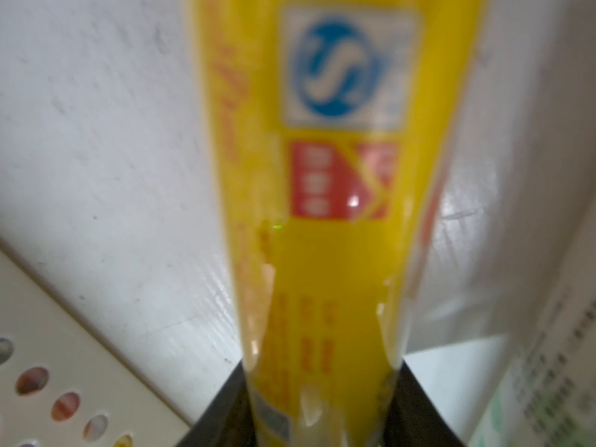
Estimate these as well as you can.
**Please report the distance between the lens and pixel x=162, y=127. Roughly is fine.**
7 cm

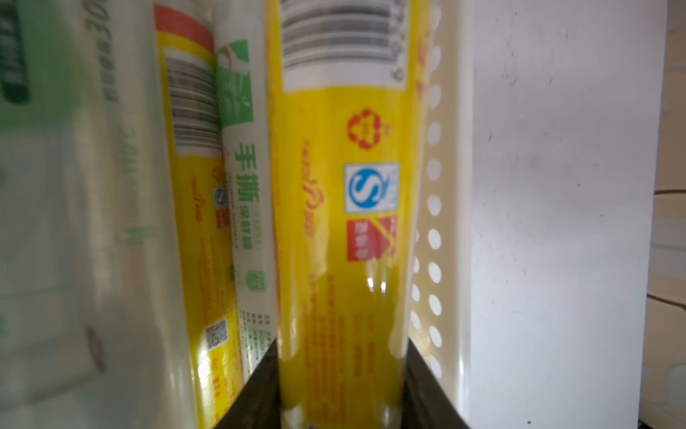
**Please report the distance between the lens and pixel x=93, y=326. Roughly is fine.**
6 cm

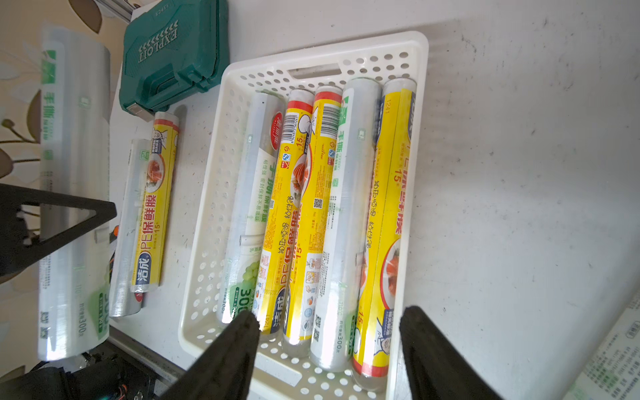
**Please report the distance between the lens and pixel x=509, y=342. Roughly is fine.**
22 cm

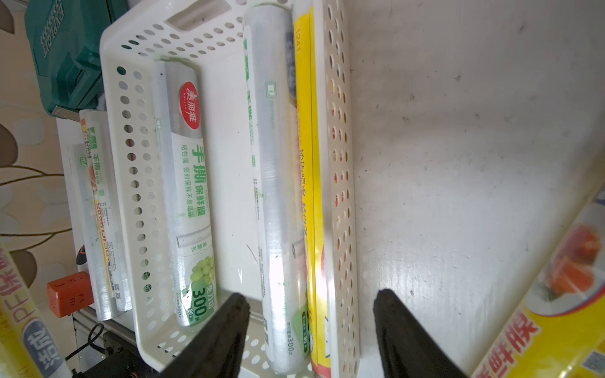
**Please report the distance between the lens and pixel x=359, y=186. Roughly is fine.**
19 cm

